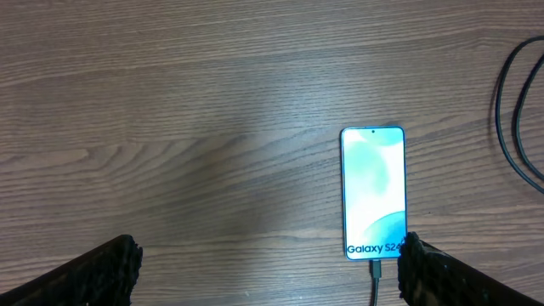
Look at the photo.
[INFO] the phone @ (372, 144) depth along approach from the gripper tips: 226 mm.
